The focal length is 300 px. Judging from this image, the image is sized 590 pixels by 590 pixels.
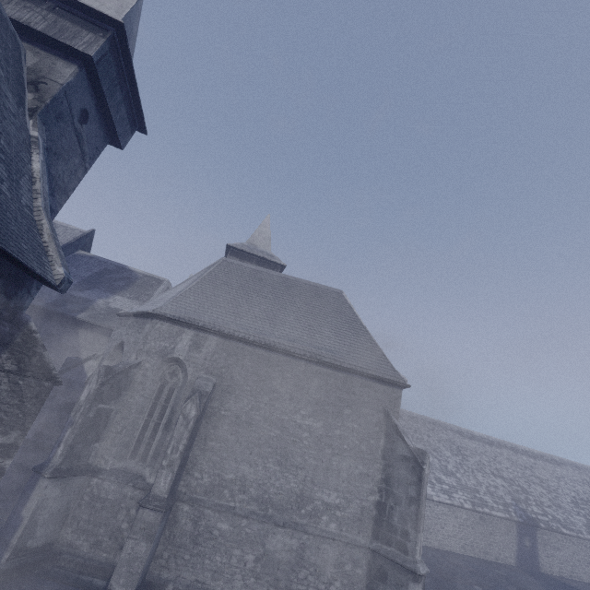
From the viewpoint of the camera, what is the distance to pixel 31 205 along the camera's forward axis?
7.53 meters

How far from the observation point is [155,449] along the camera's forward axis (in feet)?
32.6

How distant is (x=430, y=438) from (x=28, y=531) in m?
28.5

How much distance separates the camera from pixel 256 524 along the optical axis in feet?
29.9

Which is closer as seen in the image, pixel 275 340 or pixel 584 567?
pixel 275 340

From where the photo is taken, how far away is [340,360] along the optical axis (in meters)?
11.4

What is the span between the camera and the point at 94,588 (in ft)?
26.0

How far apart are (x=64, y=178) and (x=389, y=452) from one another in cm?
1479

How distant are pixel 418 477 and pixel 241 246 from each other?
17.0 metres

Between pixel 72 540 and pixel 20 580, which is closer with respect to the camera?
pixel 20 580

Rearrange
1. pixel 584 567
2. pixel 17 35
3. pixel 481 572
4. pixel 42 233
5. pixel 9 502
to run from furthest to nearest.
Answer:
pixel 584 567
pixel 481 572
pixel 9 502
pixel 17 35
pixel 42 233

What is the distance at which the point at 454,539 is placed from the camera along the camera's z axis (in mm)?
20812

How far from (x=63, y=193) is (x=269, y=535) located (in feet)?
43.8

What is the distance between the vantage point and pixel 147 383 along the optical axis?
1050cm

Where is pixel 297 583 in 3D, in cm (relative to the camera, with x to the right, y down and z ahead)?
(7, 854, 874)

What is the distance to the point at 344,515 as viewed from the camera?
9.56m

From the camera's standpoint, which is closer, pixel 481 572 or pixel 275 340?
pixel 275 340

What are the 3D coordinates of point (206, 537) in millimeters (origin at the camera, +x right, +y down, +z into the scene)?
(-2683, 7327, 8898)

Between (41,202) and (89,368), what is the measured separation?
272 inches

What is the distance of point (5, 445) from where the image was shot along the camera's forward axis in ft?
21.1

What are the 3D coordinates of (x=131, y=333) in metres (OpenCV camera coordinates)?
(-6.41, 1.50, 11.55)

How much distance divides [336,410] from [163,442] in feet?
19.8

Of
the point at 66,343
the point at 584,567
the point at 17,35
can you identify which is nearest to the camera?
the point at 17,35
